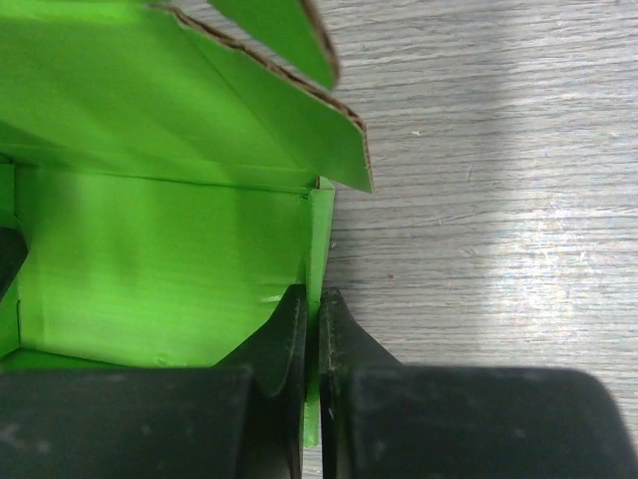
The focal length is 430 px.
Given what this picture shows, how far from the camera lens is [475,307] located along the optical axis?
5.62 inches

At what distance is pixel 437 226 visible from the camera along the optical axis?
141 millimetres

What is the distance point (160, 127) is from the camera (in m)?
0.099

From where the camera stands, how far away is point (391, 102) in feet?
0.454

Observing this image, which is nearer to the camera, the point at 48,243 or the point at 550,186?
the point at 550,186

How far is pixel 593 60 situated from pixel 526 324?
84 mm

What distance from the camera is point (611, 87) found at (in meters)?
0.128

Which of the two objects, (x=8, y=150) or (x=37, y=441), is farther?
(x=8, y=150)

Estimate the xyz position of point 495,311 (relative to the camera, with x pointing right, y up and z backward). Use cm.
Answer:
(5.9, -2.4, -14.2)

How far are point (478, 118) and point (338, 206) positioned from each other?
52 mm

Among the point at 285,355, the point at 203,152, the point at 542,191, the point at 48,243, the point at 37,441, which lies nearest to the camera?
the point at 37,441

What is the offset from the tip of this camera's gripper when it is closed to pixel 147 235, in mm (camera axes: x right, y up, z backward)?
(-59, 22, -6)

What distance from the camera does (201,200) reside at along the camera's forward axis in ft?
0.490

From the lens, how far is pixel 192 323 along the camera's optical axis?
15.7 centimetres

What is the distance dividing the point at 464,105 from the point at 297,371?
100 mm

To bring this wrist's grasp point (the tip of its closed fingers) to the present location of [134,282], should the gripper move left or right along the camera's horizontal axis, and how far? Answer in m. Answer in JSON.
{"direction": "left", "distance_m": 0.066}

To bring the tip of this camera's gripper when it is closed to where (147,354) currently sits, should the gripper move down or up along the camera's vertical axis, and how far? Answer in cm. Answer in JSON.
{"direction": "down", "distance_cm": 2.4}

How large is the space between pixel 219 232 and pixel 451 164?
0.081 meters

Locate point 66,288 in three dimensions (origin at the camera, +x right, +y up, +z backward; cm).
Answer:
(-9.6, -1.9, -16.4)

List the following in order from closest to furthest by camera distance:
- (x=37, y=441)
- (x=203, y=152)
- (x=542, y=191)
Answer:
1. (x=37, y=441)
2. (x=203, y=152)
3. (x=542, y=191)

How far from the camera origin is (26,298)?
167 mm

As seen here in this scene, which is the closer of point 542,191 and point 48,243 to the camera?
point 542,191

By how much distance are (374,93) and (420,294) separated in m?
0.068

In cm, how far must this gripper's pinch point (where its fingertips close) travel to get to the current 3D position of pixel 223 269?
3.3

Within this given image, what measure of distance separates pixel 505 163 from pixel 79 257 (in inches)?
6.06

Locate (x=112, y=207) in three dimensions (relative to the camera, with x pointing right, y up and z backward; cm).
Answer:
(-7.5, 1.2, -15.6)

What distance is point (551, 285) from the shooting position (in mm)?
138
